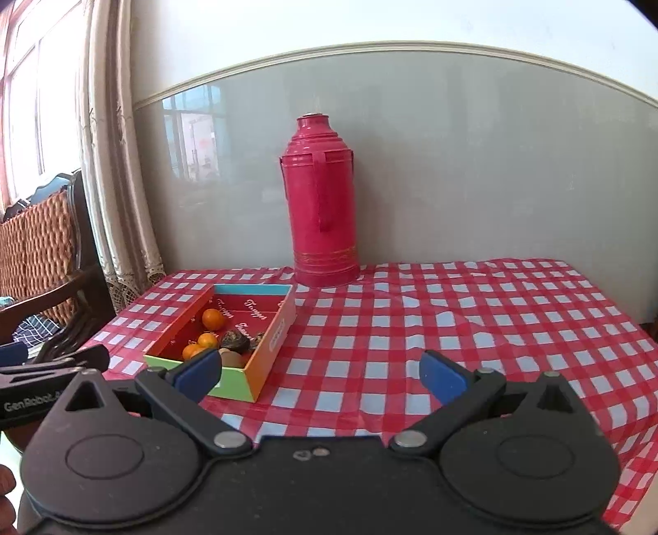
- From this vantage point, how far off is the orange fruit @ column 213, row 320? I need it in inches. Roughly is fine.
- Its depth is about 20 inches.
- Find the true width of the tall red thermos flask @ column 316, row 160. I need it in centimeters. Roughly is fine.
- roughly 14 centimeters
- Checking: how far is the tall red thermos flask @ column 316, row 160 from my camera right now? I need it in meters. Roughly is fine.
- Somewhere near 0.53 meters.
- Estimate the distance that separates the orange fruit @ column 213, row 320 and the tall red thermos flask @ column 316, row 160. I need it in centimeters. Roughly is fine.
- Around 34 centimeters.
